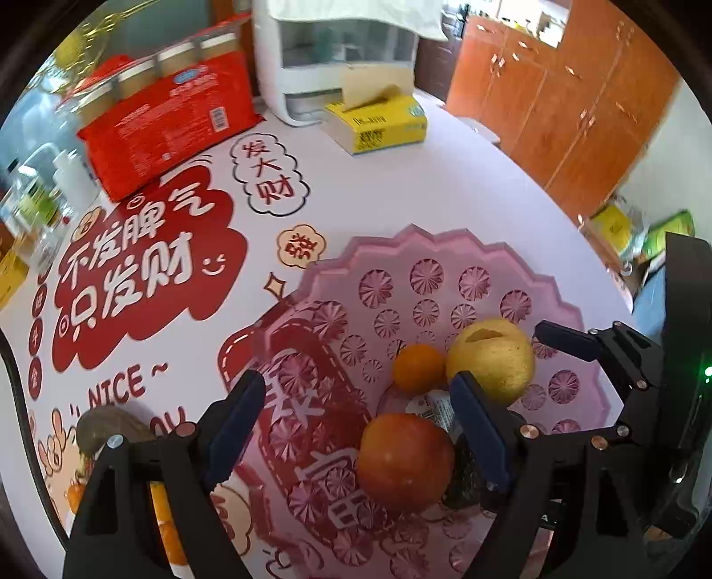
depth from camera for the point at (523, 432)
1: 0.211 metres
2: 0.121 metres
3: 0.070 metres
3
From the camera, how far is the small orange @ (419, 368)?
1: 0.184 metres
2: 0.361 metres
1
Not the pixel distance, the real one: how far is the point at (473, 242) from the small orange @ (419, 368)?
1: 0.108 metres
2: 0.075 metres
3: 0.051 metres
1
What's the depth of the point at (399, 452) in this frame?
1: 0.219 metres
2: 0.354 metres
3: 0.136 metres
3
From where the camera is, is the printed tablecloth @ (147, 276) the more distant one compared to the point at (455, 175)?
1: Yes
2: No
2
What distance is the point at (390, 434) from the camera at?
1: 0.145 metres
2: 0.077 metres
1
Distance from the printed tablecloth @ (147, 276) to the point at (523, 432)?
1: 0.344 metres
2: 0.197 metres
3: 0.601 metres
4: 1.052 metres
1
